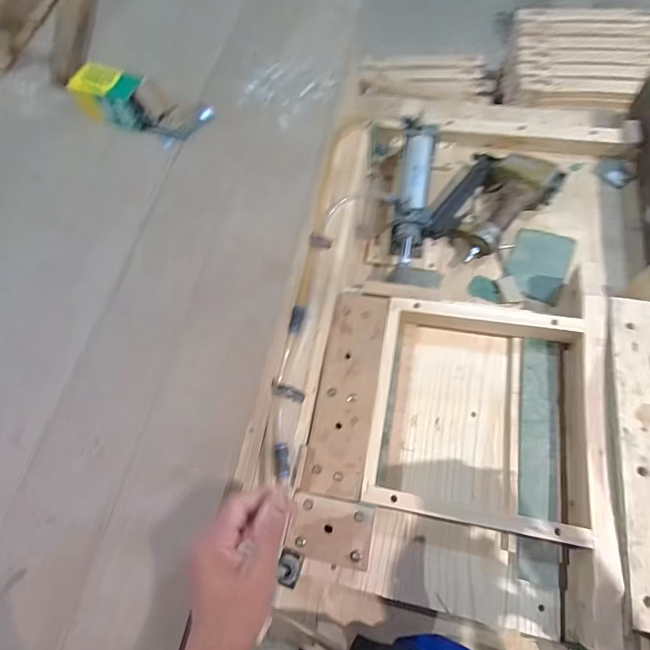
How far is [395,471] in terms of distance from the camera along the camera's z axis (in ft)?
1.873

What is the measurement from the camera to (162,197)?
0.623m

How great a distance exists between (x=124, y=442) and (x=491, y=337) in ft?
1.751

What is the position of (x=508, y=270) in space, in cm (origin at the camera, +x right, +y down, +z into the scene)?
(31.2, -9.3, 69.9)

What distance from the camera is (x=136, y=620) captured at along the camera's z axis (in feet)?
1.344

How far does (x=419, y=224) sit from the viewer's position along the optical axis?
656mm

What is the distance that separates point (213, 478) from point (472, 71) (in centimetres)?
181.0

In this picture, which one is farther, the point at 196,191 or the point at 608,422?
the point at 196,191

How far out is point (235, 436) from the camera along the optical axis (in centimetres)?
48.4

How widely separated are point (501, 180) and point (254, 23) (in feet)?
1.826

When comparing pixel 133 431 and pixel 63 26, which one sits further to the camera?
pixel 63 26

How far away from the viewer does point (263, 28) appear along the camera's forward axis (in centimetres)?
78.4

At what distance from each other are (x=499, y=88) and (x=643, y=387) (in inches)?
60.92

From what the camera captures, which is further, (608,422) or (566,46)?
(566,46)

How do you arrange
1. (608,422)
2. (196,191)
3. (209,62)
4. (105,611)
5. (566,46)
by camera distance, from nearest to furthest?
(105,611) < (608,422) < (196,191) < (209,62) < (566,46)

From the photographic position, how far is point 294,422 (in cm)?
54.3

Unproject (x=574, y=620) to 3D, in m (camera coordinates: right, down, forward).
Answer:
(0.303, 0.359, 0.500)

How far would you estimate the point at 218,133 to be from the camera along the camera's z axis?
2.115ft

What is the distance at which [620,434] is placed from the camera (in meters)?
0.512

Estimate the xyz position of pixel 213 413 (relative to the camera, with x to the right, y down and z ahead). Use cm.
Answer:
(-13.2, 10.5, 48.6)

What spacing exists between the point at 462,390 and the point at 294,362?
0.254 meters

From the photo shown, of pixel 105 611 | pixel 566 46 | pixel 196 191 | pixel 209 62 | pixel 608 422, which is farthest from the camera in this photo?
pixel 566 46

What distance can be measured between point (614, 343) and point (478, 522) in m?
0.303
